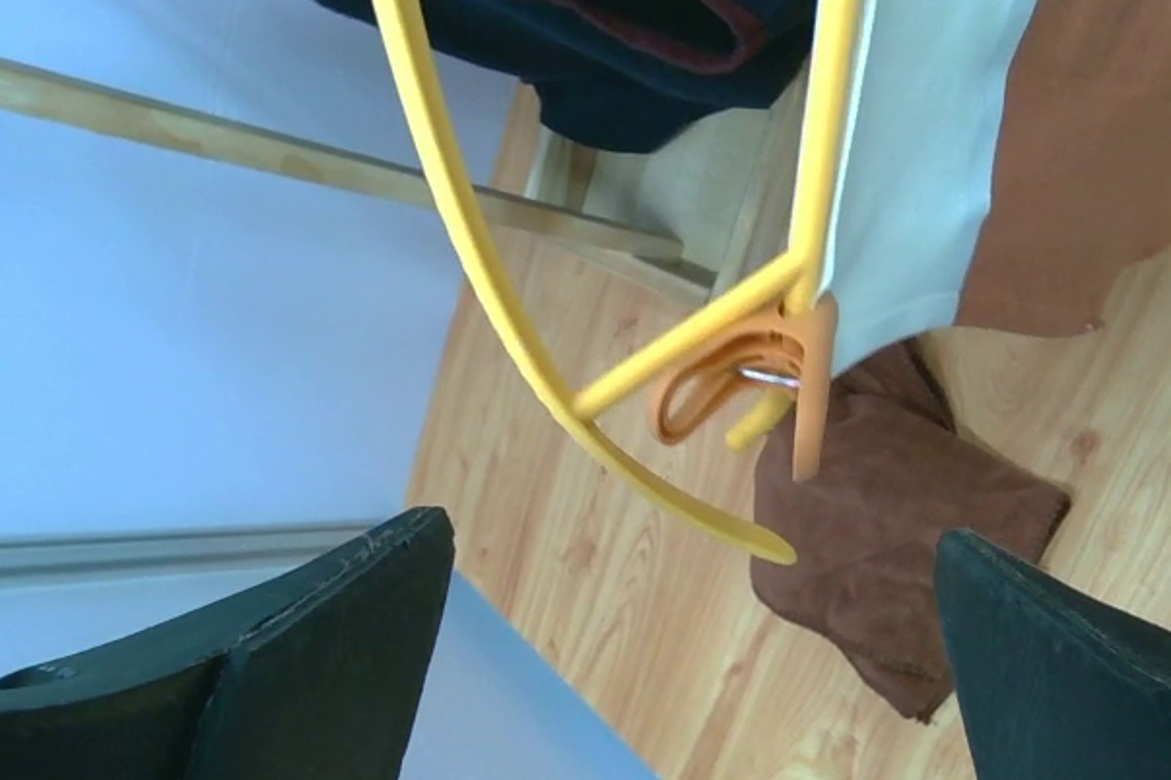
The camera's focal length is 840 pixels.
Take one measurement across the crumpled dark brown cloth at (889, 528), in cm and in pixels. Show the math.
Physical size ≈ 14.8 cm
Opposite edges: (807, 630), (965, 435)
Size in the image = sqrt((965 - 807)^2 + (630 - 435)^2) = 251 px
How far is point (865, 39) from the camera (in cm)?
15.4
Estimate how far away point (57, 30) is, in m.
0.544
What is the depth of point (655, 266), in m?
0.565
